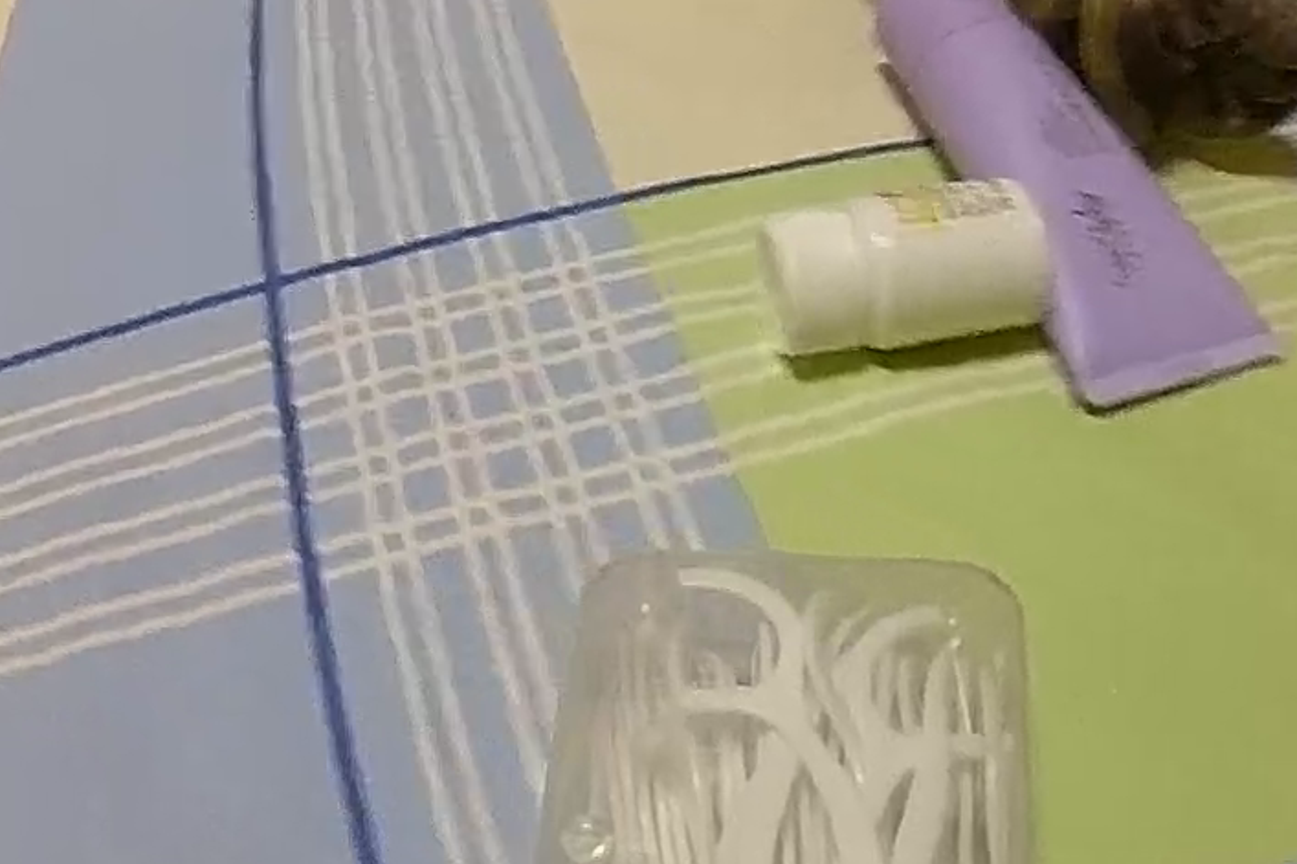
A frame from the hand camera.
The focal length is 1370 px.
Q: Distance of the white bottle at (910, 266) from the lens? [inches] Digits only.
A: 8.7
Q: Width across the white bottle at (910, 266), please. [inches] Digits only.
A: 1.0
